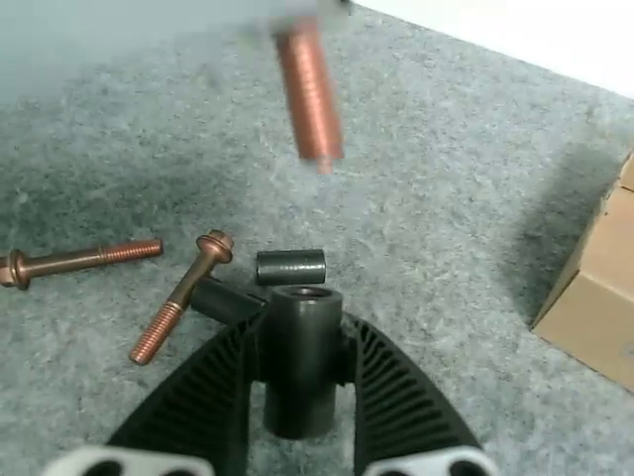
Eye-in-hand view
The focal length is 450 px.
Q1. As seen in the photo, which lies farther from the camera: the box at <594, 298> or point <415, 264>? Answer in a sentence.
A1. Of the box at <594, 298> and point <415, 264>, the one farther from the camera is point <415, 264>.

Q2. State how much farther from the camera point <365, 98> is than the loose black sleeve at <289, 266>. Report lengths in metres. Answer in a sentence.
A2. Behind the loose black sleeve at <289, 266>, at a greater camera distance, sits point <365, 98>, by 0.126m.

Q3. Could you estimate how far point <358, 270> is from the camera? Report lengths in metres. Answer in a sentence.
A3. Point <358, 270> sits 0.240m from the camera.

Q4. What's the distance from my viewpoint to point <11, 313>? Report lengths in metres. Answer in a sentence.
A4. The distance from the camera to point <11, 313> is 0.211m.

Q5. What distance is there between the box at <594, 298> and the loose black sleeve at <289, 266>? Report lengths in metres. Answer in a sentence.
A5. A string stretched from the box at <594, 298> to the loose black sleeve at <289, 266> would measure 0.137m.

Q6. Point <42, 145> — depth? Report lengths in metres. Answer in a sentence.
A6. The image puts point <42, 145> at a depth of 0.289m.

